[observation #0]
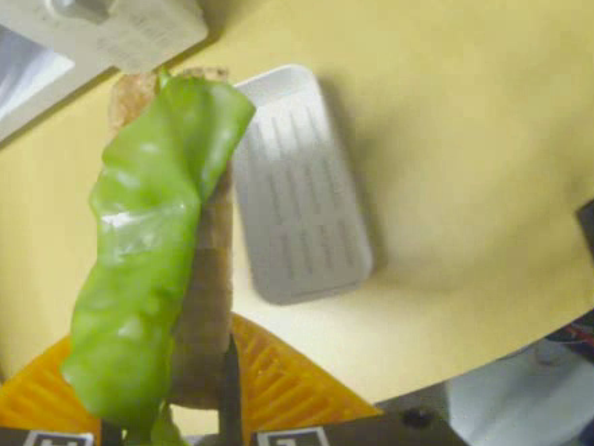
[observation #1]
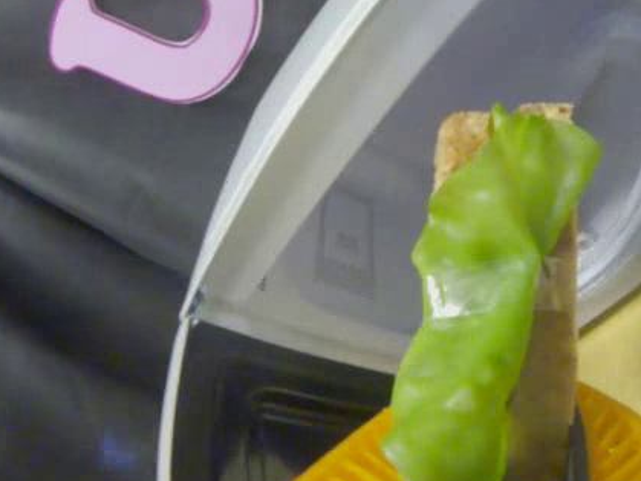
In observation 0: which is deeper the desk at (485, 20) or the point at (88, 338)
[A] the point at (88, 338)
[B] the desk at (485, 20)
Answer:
B
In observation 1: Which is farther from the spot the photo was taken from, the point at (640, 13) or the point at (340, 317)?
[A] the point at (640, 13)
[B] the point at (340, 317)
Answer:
B
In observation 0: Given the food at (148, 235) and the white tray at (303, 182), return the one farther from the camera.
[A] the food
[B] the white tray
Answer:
B
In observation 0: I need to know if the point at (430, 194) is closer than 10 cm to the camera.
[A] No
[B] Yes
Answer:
A
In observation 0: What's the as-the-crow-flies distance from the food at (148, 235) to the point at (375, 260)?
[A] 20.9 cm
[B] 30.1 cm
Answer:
A
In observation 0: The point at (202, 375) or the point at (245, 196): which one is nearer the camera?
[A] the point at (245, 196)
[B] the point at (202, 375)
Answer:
B
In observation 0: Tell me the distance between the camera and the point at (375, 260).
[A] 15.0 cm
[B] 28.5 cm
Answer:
B
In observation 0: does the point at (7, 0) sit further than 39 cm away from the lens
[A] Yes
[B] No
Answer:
B
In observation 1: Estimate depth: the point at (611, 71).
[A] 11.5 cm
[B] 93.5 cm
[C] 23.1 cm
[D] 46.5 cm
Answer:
C
